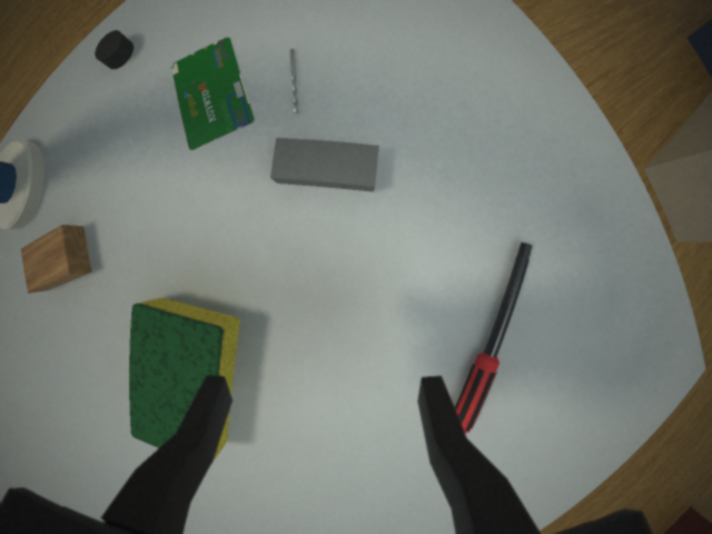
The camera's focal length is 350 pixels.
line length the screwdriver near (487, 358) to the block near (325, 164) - 164 mm
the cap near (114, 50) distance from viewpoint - 202 mm
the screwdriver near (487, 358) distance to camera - 215 mm
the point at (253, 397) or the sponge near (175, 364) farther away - the point at (253, 397)
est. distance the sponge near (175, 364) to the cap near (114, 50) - 260 mm
